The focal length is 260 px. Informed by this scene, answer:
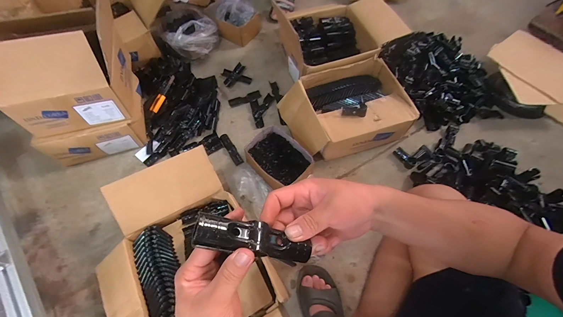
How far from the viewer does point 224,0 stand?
4.108 feet

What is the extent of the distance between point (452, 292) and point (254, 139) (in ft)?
2.003

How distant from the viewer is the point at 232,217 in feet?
0.897

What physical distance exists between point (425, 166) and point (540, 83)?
2.029 ft

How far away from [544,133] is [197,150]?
4.120 feet

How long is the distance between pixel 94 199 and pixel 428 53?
131.7 centimetres

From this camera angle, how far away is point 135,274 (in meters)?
0.609

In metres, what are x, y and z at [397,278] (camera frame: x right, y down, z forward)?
(0.216, 0.222, 0.478)

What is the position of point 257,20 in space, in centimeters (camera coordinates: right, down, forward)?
(-11.0, -62.5, 116.2)

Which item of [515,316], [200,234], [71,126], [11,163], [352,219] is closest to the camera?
[200,234]

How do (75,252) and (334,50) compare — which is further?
(334,50)

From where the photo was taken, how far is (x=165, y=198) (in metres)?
0.668

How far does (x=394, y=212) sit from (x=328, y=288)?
45.5 centimetres

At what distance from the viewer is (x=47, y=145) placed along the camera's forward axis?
30.20 inches

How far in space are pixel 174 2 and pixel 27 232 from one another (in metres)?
1.153

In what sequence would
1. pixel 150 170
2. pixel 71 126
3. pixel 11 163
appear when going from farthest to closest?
pixel 11 163 > pixel 71 126 > pixel 150 170

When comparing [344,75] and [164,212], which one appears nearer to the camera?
[164,212]

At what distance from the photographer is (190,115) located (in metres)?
0.930

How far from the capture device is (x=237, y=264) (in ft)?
0.816

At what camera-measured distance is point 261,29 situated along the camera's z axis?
48.52 inches

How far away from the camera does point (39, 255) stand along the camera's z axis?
73.5 cm

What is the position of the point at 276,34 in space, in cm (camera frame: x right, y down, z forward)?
(-2.6, -57.7, 120.2)
